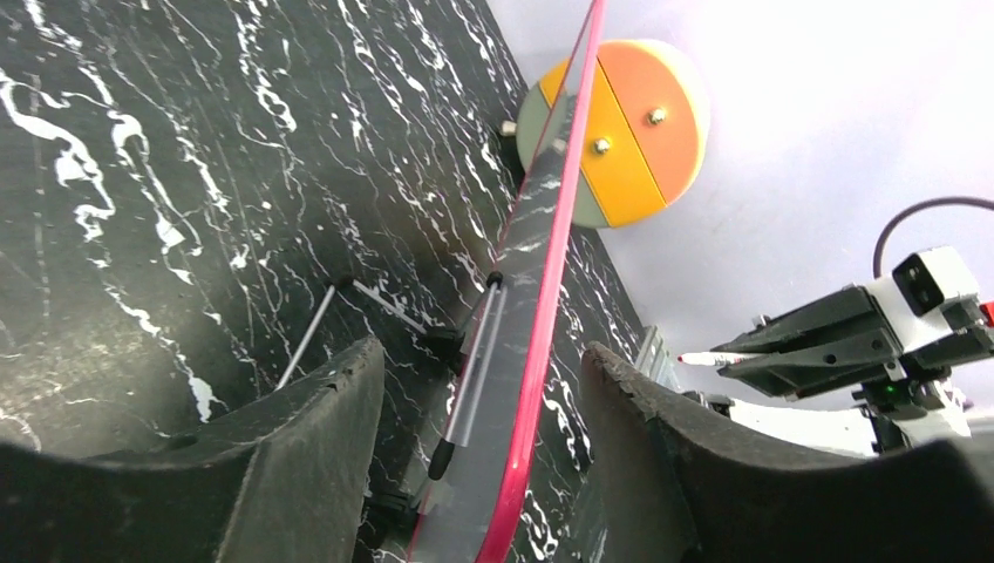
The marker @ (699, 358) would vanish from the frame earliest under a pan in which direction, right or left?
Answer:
Left.
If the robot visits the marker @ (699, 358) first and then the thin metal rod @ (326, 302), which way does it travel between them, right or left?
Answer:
Left.
